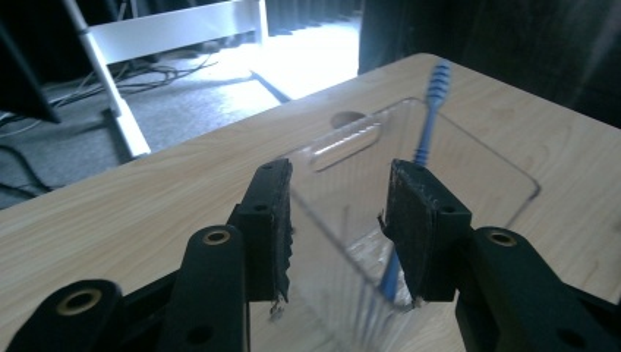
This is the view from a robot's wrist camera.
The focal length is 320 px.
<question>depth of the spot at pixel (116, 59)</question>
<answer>It's 133.2 centimeters away.</answer>
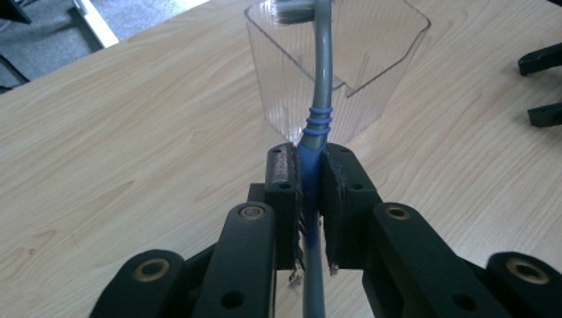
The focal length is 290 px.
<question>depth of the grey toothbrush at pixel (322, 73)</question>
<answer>It's 9.1 centimeters away.</answer>
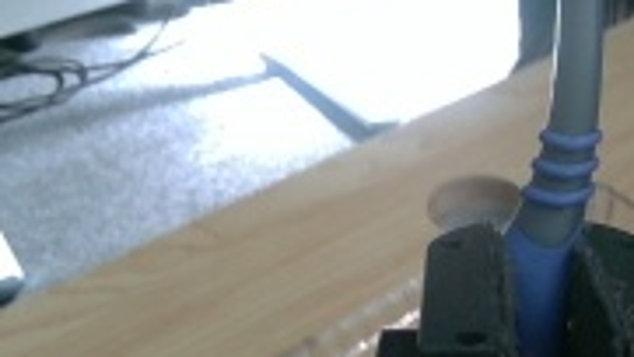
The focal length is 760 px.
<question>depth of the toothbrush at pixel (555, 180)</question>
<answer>It's 9.2 centimeters away.</answer>
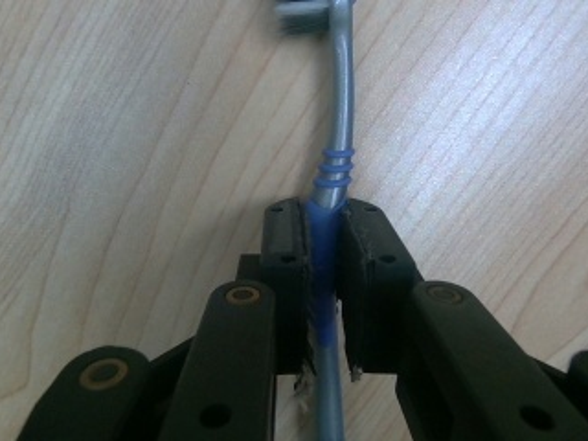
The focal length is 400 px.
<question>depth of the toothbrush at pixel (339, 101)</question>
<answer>It's 9.3 centimeters away.</answer>
